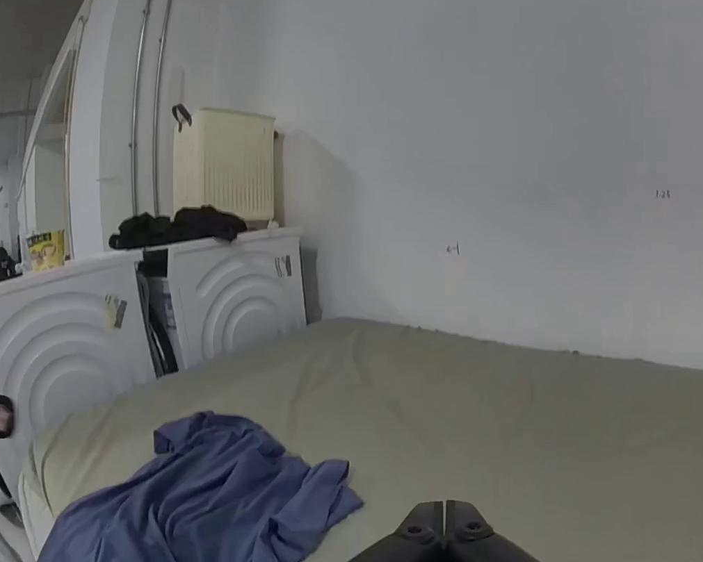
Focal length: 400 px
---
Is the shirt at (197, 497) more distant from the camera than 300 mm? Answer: Yes.
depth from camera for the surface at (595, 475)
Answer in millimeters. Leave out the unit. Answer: 436
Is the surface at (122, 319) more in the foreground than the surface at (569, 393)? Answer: No.
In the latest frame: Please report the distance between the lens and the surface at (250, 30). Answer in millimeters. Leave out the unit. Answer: 1848
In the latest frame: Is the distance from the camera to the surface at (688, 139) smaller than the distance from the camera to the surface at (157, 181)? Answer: Yes.
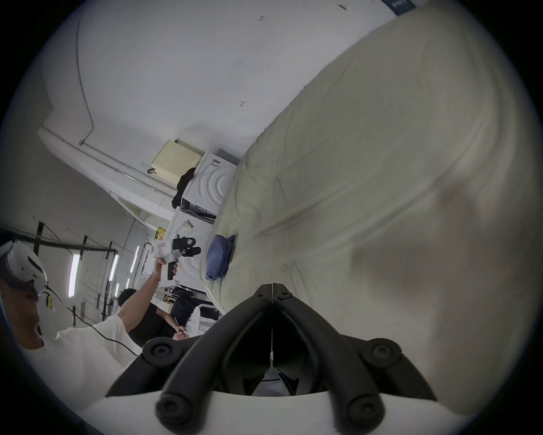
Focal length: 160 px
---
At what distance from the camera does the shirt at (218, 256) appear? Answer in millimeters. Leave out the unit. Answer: 510
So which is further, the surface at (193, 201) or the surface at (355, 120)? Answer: surface at (193, 201)
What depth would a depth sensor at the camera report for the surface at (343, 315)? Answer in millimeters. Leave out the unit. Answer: 142
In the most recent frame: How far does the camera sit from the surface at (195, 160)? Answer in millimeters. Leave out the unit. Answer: 1557
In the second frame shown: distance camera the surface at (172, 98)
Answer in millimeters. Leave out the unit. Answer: 1000
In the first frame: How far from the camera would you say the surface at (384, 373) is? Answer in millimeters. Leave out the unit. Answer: 904
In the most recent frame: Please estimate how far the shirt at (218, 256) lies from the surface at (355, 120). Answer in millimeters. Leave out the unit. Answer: 532
